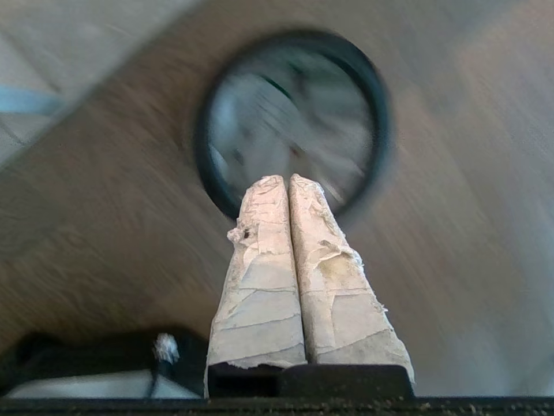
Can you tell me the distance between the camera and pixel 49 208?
2.082 ft

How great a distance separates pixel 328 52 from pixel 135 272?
1.750ft

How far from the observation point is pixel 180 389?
1.694 ft

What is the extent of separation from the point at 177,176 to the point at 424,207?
0.518 metres

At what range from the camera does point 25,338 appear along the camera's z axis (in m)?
0.658

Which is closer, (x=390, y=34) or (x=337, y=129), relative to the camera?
(x=337, y=129)

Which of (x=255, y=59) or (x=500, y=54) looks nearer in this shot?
(x=255, y=59)

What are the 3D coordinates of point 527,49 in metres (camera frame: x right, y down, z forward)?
(0.512, -0.324, 0.786)

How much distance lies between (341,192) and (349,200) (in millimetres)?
14

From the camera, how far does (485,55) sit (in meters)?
0.767

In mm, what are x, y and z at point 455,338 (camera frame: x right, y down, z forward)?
(422, 311, 904)

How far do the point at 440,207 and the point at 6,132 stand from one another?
846 mm

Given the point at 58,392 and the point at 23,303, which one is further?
the point at 23,303

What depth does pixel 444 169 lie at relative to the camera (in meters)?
0.800

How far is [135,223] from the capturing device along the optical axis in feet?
2.241

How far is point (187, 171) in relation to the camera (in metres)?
0.690

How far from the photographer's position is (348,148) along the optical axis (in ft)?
1.424

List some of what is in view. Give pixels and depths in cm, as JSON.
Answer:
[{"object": "trash bag", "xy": [287, 121], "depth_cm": 46.0}]
